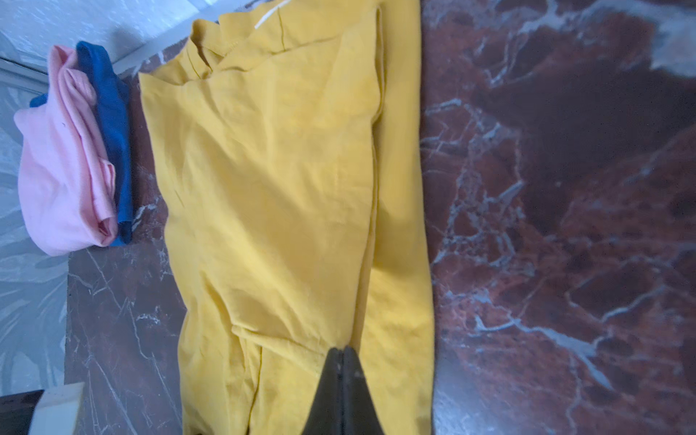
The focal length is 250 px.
axial distance tip to the yellow cloth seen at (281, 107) - 13 cm
Wrist-cam up/down from the gripper's centerline toward the yellow cloth - up
hand lateral shift for the yellow cloth - left 4 cm
